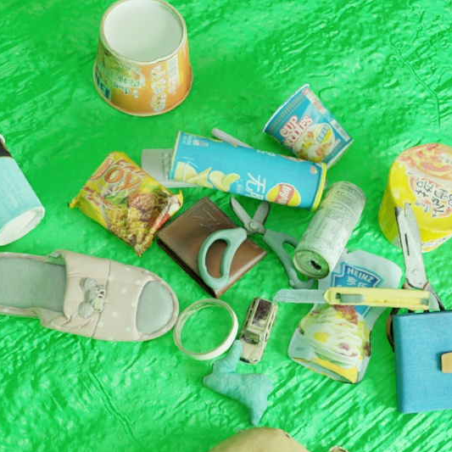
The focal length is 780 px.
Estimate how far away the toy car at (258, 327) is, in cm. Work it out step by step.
Edge pixels: (266, 299), (246, 362)
Physical span ≈ 8.9 cm
Span in pixels = √((266 − 246)² + (362 − 299)²) = 66 px
Distance = focal length × physical span ÷ span in pixels = 780 × 8.9 ÷ 66 = 105.2 cm
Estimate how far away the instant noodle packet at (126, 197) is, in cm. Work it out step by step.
Edge pixels: (91, 175), (162, 226)
Physical span ≈ 12.0 cm
Span in pixels = √((162 − 91)² + (226 − 175)²) = 87 px
Distance = focal length × physical span ÷ span in pixels = 780 × 12.0 ÷ 87 = 107.6 cm
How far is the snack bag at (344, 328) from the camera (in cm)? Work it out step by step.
Edge pixels: (368, 252), (320, 373)
Physical span ≈ 17.8 cm
Span in pixels = √((368 − 320)² + (373 − 252)²) = 130 px
Distance = focal length × physical span ÷ span in pixels = 780 × 17.8 ÷ 130 = 106.8 cm
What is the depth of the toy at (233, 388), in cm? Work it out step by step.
Edge pixels: (213, 361), (267, 407)
Physical span ≈ 9.0 cm
Span in pixels = √((267 − 213)² + (407 − 361)²) = 71 px
Distance = focal length × physical span ÷ span in pixels = 780 × 9.0 ÷ 71 = 98.9 cm
